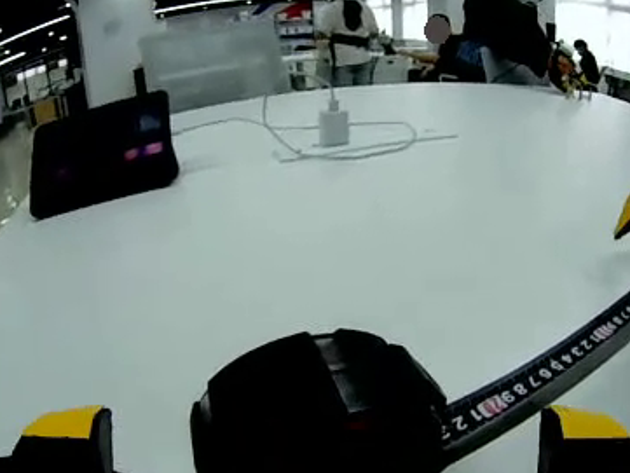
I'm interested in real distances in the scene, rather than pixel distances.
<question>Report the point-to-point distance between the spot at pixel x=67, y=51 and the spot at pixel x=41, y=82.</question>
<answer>64.1 cm</answer>
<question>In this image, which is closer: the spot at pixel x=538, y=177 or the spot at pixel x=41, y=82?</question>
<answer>The spot at pixel x=538, y=177</answer>
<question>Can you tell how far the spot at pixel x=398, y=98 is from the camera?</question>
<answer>93.1 cm</answer>
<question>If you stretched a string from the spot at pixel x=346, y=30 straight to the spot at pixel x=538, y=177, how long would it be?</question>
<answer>243.9 cm</answer>
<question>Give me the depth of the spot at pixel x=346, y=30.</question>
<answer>240.1 cm</answer>
